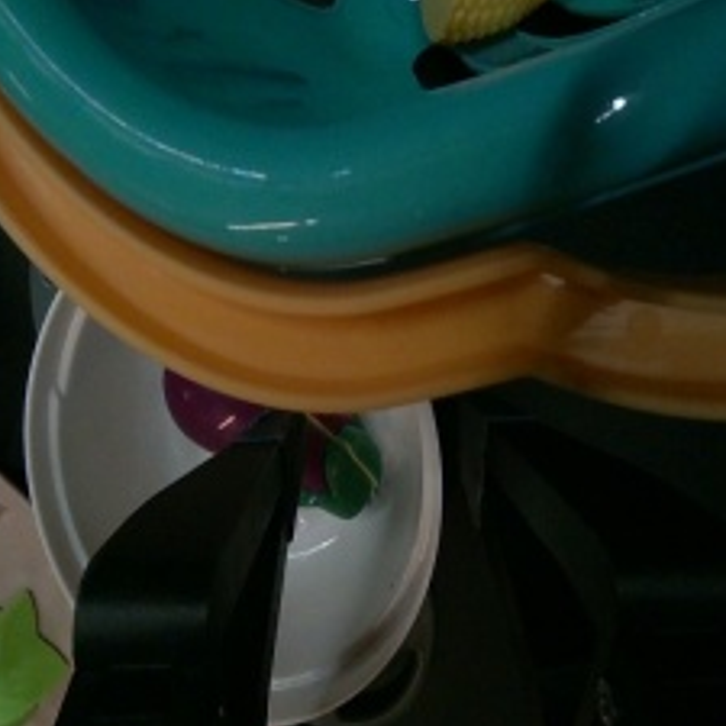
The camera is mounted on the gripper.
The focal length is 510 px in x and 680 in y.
The estimated distance from the surface at 214,546 to the surface at 211,598 is 7 millimetres.
The distance between the camera and the surface at 127,572 comes out to 72 millimetres.
The surface at 185,534 appears at a camera distance of 79 millimetres.
The distance from the surface at 127,572 to the surface at 185,534 is 10 millimetres.
Comparing the surface at 24,675 and the surface at 721,682, the smaller distance from the camera belongs to the surface at 721,682.
